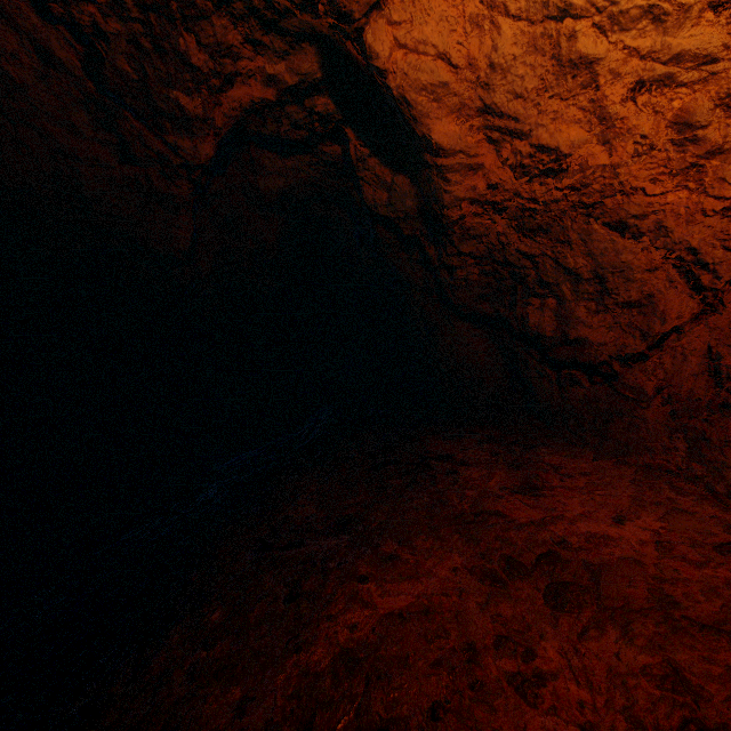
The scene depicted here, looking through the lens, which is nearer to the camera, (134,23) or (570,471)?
(570,471)

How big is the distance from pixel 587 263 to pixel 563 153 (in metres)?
0.92

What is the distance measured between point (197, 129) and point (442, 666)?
4.31m

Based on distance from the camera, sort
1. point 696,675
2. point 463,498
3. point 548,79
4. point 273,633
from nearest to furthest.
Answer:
point 696,675 → point 273,633 → point 463,498 → point 548,79

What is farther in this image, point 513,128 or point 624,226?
point 513,128

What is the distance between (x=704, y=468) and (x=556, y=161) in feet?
8.24

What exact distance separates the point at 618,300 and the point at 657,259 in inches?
14.9

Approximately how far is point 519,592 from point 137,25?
468 centimetres

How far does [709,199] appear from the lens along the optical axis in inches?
97.0

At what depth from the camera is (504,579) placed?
189 centimetres

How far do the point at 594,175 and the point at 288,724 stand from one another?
3897 mm

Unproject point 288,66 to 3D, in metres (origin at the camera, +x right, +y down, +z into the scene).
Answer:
(-0.70, -2.73, 3.34)

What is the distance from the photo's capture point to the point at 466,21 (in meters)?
2.89

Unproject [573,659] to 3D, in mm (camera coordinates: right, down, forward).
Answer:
(824, 1163, 1445)

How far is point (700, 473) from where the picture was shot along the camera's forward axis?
2209mm

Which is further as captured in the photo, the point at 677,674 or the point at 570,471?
the point at 570,471

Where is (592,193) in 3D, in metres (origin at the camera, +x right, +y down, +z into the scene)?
(1.85, -1.40, 2.98)

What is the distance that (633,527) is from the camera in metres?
2.00

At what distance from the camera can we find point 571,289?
10.8ft

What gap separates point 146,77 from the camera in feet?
10.3

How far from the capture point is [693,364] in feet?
8.10

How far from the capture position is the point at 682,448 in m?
2.37

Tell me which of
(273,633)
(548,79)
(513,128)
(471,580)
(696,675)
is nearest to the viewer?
(696,675)
